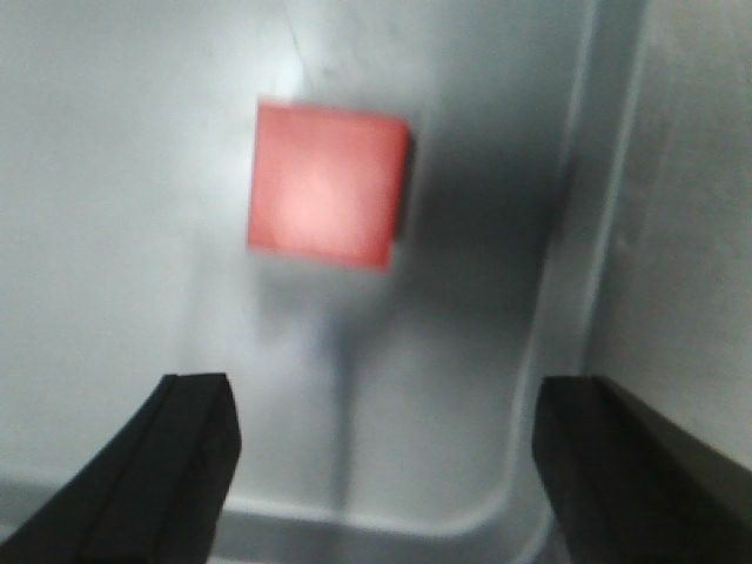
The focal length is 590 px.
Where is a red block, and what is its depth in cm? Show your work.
Position in the image: (330, 165)
Edge pixels: (317, 256), (335, 109)
Size in pixels = √((335 − 317)² + (256 − 109)²) = 148 px
True size ≈ 3.5 cm
Distance = focal length × true size ÷ size in pixels = 590 × 3.5 ÷ 148 = 14.0 cm
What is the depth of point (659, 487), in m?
0.081
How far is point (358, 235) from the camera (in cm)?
14.1
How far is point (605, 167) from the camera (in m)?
0.164
